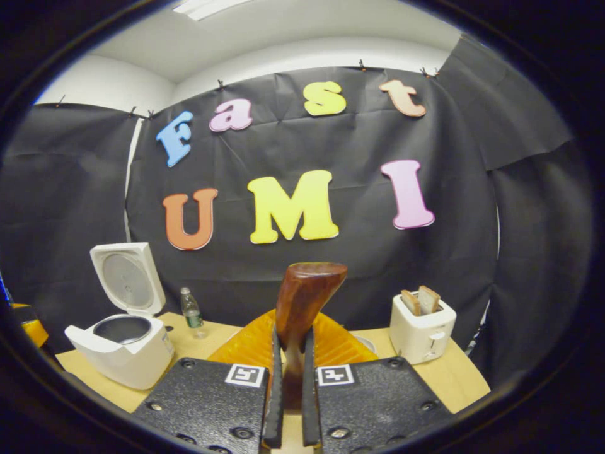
- viewer distance to pixel (301, 149): 82.9 centimeters.
- estimated depth of pixel (428, 157): 69.9 centimeters.
- pixel (296, 282) range from camera: 8.3 centimeters.
